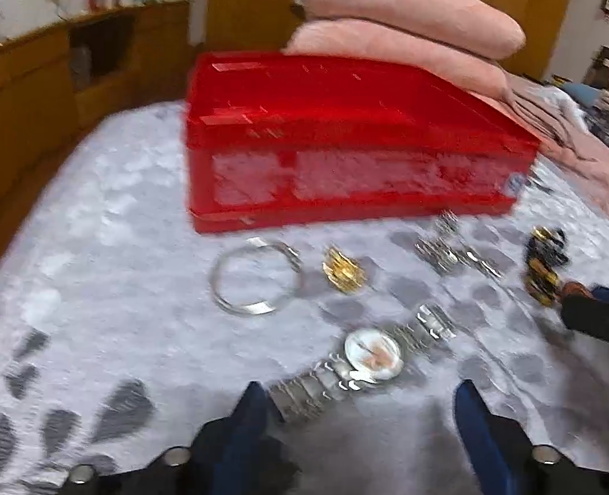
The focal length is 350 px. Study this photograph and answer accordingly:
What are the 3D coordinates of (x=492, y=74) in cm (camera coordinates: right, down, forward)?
(51.7, -52.8, 83.3)

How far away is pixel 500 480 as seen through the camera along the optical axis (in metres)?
0.058

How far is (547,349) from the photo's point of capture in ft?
0.487

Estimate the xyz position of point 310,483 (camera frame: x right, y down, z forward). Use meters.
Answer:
(-0.001, 0.079, 0.100)

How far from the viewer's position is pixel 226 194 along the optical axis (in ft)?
0.603

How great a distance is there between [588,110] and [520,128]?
1.306 metres

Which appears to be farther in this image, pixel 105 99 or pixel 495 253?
pixel 105 99

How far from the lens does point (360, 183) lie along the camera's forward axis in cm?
19.9

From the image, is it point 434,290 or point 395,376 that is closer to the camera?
point 395,376

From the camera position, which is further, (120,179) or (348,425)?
(120,179)

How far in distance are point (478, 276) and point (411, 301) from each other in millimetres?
53

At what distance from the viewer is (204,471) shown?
6.7cm

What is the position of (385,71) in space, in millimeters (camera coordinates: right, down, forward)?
(86, -210, 373)

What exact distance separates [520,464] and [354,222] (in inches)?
6.85

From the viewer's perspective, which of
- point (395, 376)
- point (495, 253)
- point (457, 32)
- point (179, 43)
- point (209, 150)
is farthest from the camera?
point (179, 43)

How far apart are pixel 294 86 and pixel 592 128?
1.237 metres

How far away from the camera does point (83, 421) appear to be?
0.354ft

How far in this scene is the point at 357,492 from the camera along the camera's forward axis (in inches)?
3.84

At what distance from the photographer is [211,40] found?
3.377m

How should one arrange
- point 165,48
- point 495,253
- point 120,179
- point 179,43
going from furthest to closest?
point 179,43, point 165,48, point 120,179, point 495,253

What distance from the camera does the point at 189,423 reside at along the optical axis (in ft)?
0.377

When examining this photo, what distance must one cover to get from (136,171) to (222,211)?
0.120 metres

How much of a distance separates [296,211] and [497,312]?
0.126 m
